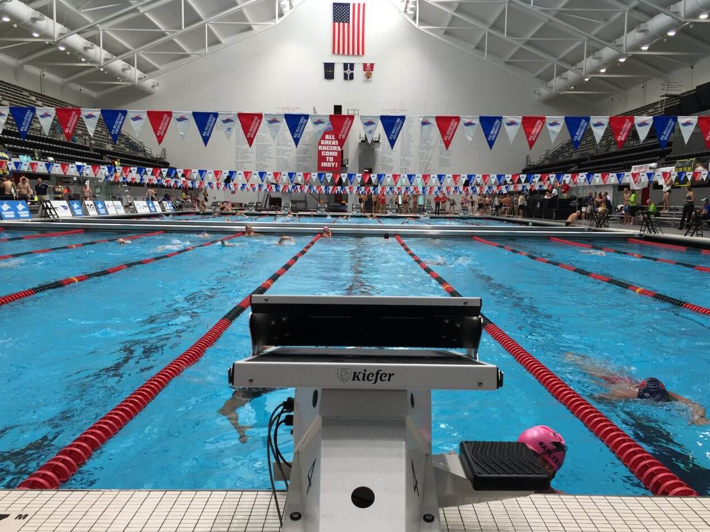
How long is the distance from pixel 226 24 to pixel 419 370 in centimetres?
2858

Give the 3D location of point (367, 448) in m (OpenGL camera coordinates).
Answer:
(0.02, -0.32, -1.00)

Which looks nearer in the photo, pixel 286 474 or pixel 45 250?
pixel 286 474

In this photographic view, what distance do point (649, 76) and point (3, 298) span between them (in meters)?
24.7

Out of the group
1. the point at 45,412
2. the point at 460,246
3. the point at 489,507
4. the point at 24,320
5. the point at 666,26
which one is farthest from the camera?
the point at 666,26

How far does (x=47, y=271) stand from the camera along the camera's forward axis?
7412 mm

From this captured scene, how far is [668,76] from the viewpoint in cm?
2212

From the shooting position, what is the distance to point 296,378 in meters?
0.99

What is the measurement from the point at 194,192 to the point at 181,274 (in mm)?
25816

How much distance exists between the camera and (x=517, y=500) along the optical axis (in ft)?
4.99

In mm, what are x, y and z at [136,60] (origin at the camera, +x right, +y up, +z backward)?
(-9918, 9326, -25980)

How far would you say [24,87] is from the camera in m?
22.3

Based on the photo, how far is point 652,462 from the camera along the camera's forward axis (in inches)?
85.3

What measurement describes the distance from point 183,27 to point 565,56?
1545 centimetres

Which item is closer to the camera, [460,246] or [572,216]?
[460,246]

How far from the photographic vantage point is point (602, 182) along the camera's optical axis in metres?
19.1

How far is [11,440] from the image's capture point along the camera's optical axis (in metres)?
2.60

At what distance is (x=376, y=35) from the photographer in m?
27.8

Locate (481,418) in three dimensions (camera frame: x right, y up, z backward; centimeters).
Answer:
(68, -83, -302)

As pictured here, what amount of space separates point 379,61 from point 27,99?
15404mm

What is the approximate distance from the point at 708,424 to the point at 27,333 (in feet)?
15.0

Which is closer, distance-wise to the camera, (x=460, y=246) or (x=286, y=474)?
(x=286, y=474)

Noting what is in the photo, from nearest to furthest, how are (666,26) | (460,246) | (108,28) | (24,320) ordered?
(24,320)
(460,246)
(666,26)
(108,28)
